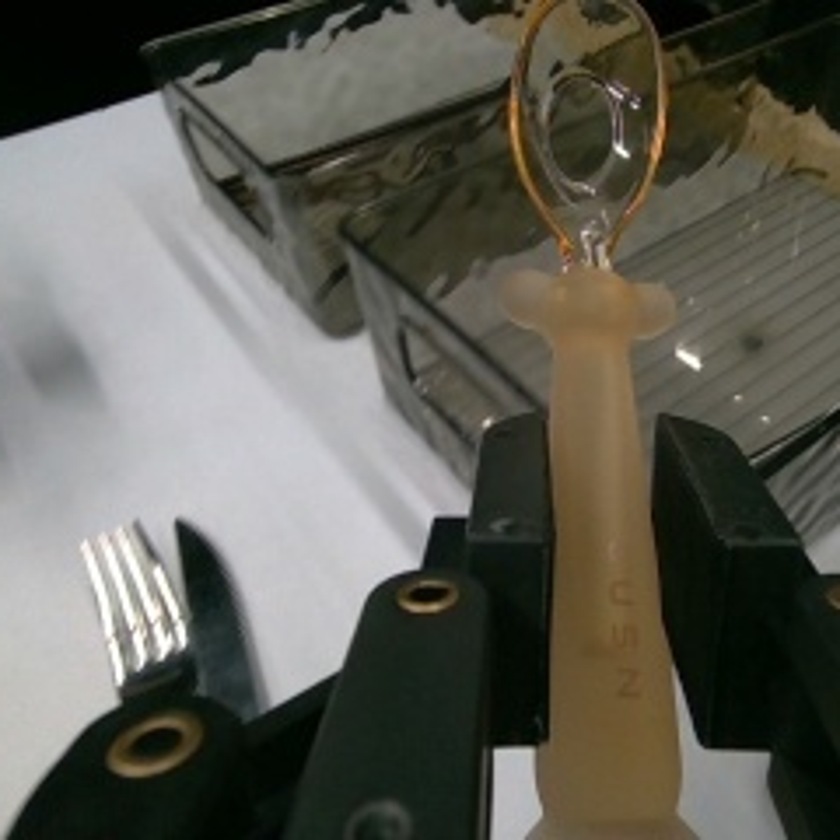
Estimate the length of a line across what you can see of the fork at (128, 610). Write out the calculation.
Real span: about 2.4 cm
Edges: (98, 618), (176, 599)
Span in the image = sqrt((176 - 98)^2 + (618 - 599)^2) = 80 px
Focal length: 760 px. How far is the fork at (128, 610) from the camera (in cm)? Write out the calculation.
Depth = focal length * real span / span in the image = 760 * 2.4 / 80 = 22.8 cm
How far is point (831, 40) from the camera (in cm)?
34.5
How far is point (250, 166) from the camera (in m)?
0.277
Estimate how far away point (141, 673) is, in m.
0.222
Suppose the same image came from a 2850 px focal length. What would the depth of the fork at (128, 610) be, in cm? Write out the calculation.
Depth = focal length * real span / span in the image = 2850 * 2.4 / 80 = 85.5 cm
